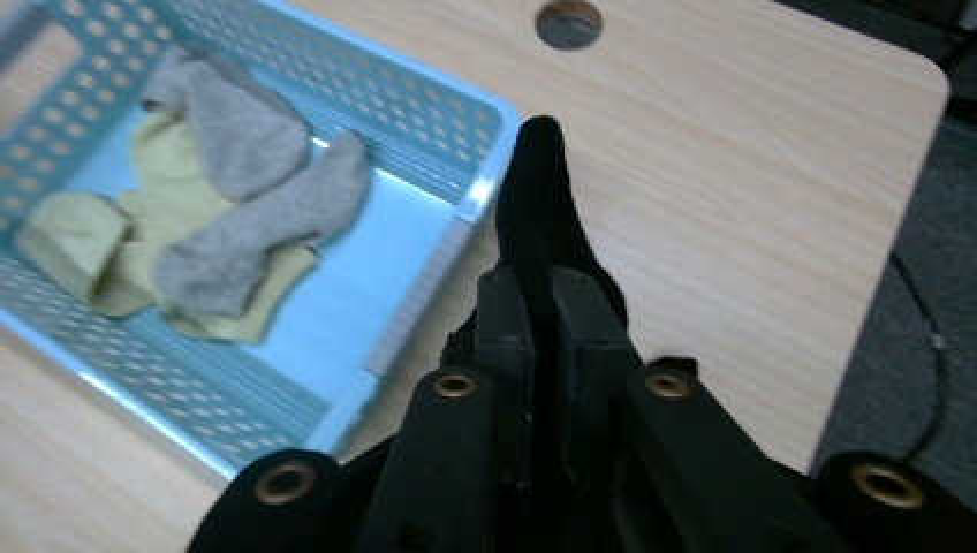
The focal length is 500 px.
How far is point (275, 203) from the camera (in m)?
0.314
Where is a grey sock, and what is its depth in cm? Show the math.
Position in the image: (208, 270)
Edges: (173, 300), (370, 172)
Apparent size = √((370 − 173)² + (300 − 172)²) = 235 px
Real size ≈ 13.7 cm
Distance = focal length × real size ÷ apparent size = 500 × 13.7 ÷ 235 = 29.1 cm
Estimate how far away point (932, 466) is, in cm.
85.1
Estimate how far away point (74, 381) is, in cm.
30.3
